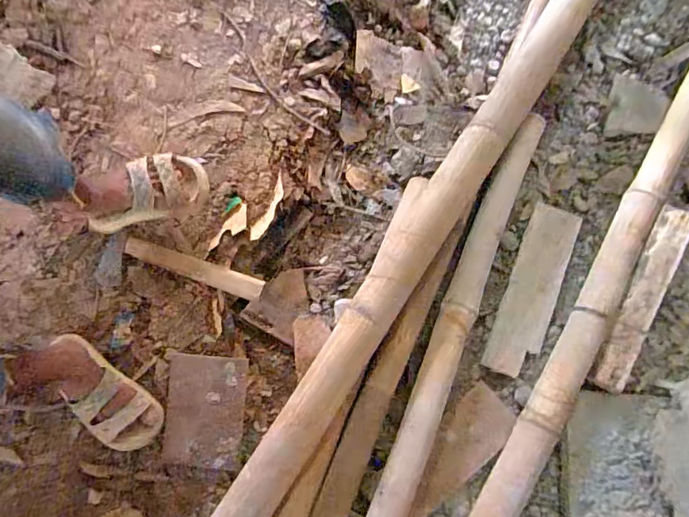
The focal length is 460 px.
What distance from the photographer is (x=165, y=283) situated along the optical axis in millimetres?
891

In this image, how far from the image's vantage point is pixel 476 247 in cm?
89.6

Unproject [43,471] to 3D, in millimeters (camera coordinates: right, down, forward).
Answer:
(-560, 395, 813)

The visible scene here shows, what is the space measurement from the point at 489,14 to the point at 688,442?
3.283 feet

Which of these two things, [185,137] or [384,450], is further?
[185,137]

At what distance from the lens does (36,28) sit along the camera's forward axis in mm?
996

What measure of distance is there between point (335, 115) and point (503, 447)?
29.33 inches

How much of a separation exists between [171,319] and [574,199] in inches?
34.69

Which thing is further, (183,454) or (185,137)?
(185,137)

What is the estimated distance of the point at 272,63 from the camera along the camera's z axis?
1.027 meters

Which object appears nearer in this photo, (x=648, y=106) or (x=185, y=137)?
(x=185, y=137)

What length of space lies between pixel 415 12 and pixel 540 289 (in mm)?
715

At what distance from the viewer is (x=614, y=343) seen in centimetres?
86.6

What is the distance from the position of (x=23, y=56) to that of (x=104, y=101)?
0.718ft

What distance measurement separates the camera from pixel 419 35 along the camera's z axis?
112.3 cm

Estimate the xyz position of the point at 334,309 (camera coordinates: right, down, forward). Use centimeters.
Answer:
(-2.3, 10.5, 93.7)

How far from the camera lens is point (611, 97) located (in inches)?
44.79

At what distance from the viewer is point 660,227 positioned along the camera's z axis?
927 mm

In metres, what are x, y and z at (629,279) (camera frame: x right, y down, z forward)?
(0.536, 0.040, 0.909)

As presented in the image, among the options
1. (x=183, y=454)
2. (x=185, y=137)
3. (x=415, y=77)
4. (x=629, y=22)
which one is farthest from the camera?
(x=629, y=22)

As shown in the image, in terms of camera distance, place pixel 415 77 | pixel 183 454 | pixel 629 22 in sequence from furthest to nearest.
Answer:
pixel 629 22, pixel 415 77, pixel 183 454

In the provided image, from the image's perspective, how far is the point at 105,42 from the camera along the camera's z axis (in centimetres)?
101.7

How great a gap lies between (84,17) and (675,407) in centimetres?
145.4
